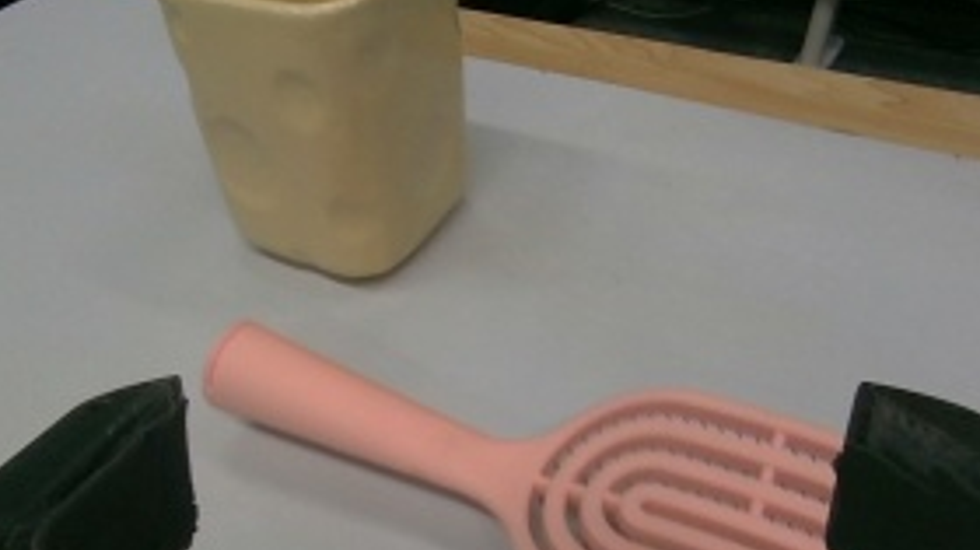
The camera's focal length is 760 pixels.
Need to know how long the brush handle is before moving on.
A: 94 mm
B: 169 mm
A
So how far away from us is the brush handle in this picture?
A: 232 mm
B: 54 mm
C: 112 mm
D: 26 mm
A
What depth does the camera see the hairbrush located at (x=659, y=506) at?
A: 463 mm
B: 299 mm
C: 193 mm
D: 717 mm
C
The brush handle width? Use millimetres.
22 mm
